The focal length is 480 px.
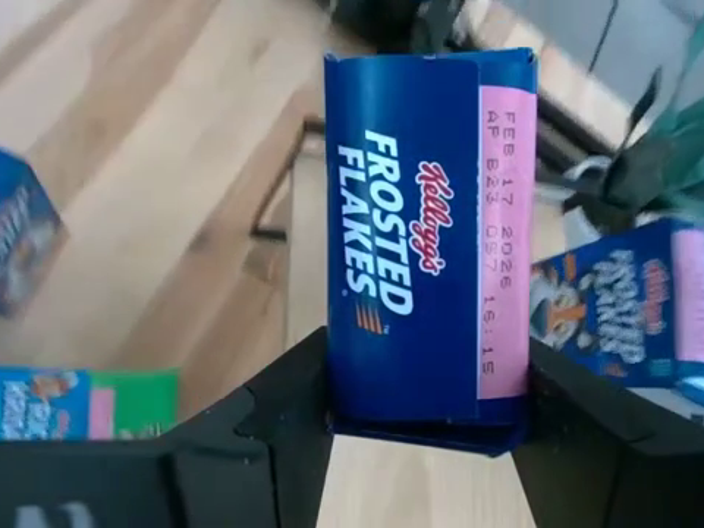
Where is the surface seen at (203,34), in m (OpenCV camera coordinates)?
(-0.135, -0.208, 0.433)

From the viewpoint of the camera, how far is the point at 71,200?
0.361 m

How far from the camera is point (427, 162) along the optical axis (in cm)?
8.3

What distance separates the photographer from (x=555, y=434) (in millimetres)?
75

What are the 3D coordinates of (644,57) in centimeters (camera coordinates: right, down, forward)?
(136.3, -96.1, 215.4)

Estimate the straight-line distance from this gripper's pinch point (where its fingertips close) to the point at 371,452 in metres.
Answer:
0.159

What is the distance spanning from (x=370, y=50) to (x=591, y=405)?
19.44 inches

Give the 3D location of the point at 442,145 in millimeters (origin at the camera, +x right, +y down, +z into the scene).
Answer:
(16, -21, 83)

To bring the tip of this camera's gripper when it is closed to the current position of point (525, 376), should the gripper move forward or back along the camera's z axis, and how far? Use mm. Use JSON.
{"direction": "back", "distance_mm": 25}

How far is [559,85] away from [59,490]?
0.671 m

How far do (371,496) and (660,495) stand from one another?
0.696 feet

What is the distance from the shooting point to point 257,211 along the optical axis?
0.411 meters

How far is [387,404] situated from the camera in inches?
3.28

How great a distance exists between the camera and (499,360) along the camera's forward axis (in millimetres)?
82

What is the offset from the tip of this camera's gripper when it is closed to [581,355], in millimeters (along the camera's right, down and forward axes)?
(93, 24, 108)

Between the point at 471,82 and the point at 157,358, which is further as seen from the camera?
the point at 157,358

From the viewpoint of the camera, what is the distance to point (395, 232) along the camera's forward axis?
83mm

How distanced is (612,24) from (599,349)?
248.5cm

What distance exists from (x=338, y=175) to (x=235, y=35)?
422 millimetres

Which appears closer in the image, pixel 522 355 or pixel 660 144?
pixel 522 355

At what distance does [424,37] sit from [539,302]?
1.132ft

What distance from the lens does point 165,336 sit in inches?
14.23

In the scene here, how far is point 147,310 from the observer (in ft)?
1.185

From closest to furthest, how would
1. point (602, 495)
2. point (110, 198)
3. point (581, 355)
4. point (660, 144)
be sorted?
point (602, 495)
point (581, 355)
point (660, 144)
point (110, 198)

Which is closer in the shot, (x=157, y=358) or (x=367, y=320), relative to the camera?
(x=367, y=320)

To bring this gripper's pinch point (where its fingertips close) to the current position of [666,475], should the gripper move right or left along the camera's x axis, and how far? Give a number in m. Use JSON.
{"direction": "right", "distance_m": 0.021}

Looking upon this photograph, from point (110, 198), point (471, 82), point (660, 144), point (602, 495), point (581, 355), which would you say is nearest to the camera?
point (602, 495)
